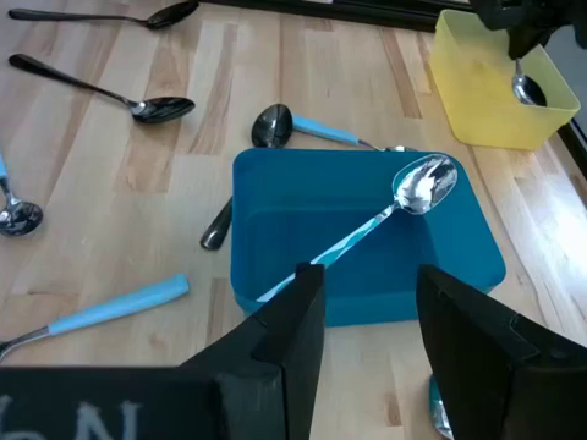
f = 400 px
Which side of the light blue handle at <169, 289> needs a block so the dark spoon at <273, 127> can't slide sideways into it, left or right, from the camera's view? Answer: Right
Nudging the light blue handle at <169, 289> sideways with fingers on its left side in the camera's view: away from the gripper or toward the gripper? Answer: Toward the gripper
